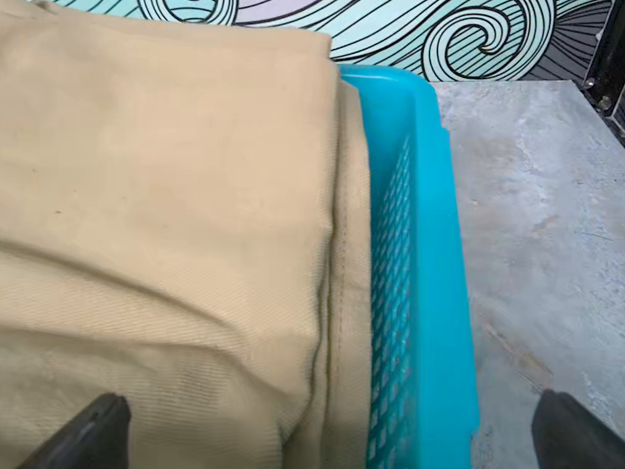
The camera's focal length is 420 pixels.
> What is the forward (approach-axis) distance from the jaw tips to the basket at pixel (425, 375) (centimetres)? Just the number.
2.4
> How far left/right must the TCP travel to sit in line with the basket (centimetres)? Just the number. Positive means right.
3.0
